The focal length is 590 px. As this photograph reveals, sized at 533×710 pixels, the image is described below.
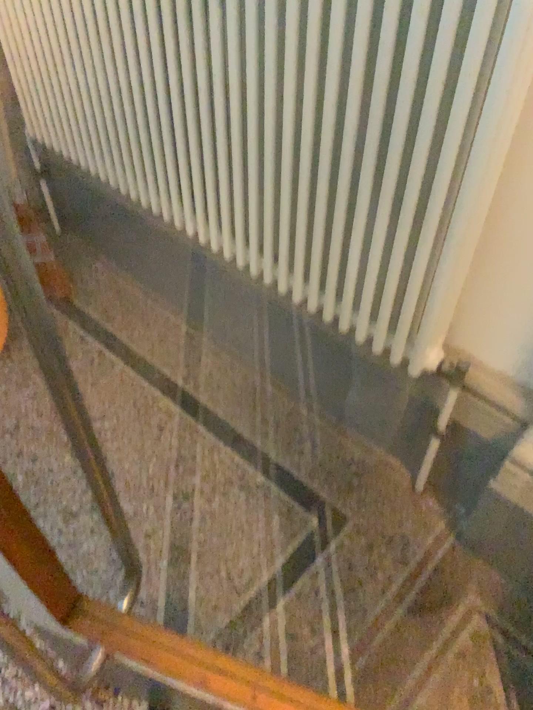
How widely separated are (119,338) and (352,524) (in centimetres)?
93

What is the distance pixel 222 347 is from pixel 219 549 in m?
0.67

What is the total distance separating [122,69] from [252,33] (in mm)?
444

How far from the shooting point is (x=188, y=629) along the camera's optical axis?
1.29m

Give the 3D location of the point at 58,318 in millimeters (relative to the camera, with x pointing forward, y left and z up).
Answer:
(1912, 668, 92)

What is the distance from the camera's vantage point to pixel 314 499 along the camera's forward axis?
1501 millimetres

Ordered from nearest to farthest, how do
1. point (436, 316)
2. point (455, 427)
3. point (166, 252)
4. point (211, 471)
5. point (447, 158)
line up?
point (447, 158) < point (436, 316) < point (455, 427) < point (211, 471) < point (166, 252)

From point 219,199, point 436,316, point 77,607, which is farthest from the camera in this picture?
point 219,199

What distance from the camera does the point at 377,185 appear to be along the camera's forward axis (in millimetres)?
1035

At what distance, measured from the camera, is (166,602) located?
4.41ft

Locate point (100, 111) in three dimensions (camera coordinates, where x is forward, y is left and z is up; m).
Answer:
(1.53, 0.43, 0.61)

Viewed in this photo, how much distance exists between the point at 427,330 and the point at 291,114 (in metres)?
0.48

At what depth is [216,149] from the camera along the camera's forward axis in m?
1.29

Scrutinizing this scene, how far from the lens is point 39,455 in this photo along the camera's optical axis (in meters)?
1.59

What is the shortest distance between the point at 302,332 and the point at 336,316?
0.96ft

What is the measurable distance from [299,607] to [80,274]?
1335 mm

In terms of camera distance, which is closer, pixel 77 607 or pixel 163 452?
pixel 77 607

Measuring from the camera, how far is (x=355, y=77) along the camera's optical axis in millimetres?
944

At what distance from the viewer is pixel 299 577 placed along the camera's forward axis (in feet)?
4.50

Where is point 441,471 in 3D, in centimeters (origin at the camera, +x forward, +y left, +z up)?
(149, -44, -31)

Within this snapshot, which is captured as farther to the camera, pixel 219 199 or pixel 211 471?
pixel 211 471

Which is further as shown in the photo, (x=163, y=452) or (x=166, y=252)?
(x=166, y=252)

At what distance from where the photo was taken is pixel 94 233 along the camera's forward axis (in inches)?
84.7
